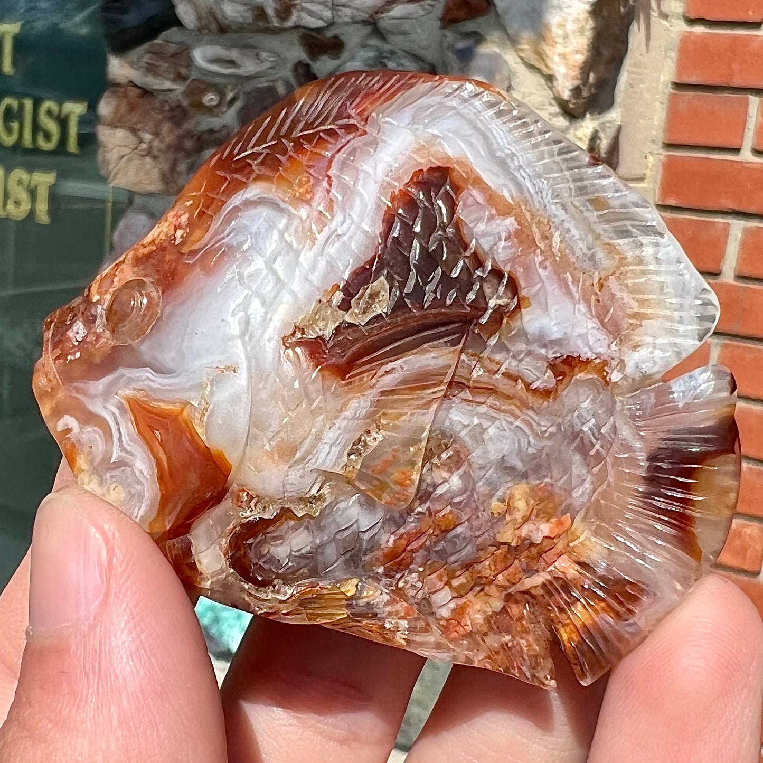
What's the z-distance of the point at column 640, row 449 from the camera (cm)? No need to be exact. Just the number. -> 13
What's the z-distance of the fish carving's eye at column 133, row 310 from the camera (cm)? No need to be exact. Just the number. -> 12
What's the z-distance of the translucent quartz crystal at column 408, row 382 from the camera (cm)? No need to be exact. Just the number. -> 12
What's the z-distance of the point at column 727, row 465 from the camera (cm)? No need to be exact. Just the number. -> 13
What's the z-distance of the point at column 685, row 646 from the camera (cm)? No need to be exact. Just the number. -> 14
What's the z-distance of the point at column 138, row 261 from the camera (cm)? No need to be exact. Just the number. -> 13
